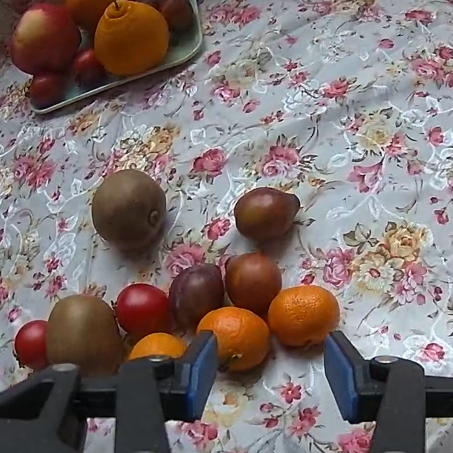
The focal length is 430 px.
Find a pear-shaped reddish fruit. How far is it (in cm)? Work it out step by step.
Position in the image: (265, 212)
Edge pixels: (237, 200), (291, 226)
Size in the image = sqrt((291 - 237)**2 + (226 - 200)**2) = 60 px
Actual size ~ 3.8 cm
Depth = focal length * actual size / size in the image = 430 * 3.8 / 60 = 27.2 cm
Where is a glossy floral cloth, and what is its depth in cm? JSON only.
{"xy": [425, 35], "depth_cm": 33.9}
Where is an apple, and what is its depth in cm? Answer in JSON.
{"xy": [47, 37], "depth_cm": 33.2}
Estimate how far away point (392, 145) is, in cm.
29.8
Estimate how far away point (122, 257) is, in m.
0.292
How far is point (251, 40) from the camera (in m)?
0.361
